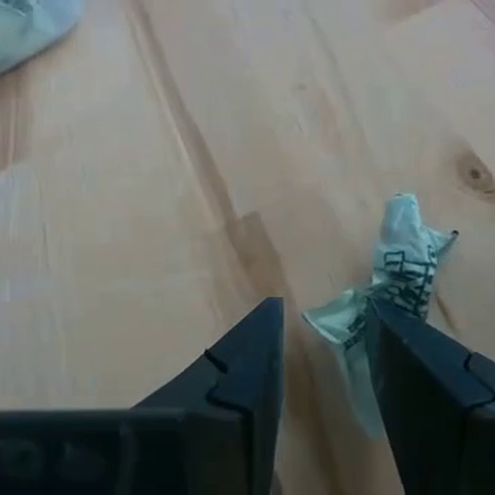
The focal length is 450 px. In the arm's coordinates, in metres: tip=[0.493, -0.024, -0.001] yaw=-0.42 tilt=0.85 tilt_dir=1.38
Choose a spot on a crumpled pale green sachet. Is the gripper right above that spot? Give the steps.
Crumpled pale green sachet: pixel (406, 268)
Going straight down, the gripper lands at: (333, 320)
Gap right in the image ~ 0.019 m
Gap up in the image ~ 0.009 m
Image right, in the arm's axes = (cos(yaw), sin(yaw)) = (cos(-0.42), sin(-0.42)) = (0.913, -0.408)
Image up, in the arm's axes = (-sin(yaw), cos(yaw)) = (0.408, 0.913)
Move = gap right * image right + gap up * image up = 0.019 * (0.913, -0.408) + 0.009 * (0.408, 0.913) = (0.021, 0.000) m
Target = tip + move = (0.493, -0.024) + (0.021, 0.000) = (0.514, -0.024) m
Distance to move = sqrt(0.021**2 + 0.000**2) = 0.021 m
Lined up (within 0.02 m)? 0.021 >= 0.02, so no
